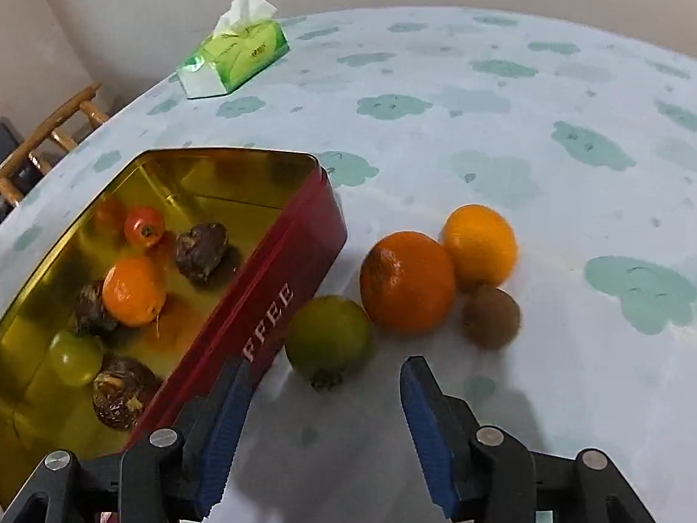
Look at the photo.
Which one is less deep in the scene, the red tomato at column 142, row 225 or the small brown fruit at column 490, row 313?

The small brown fruit

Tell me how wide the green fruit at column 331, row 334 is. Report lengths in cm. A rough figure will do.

4 cm

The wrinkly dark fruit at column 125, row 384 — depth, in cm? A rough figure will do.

16 cm

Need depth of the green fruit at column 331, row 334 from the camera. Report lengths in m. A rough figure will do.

0.14 m

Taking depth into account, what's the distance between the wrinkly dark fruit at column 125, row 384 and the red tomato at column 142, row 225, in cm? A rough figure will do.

12 cm

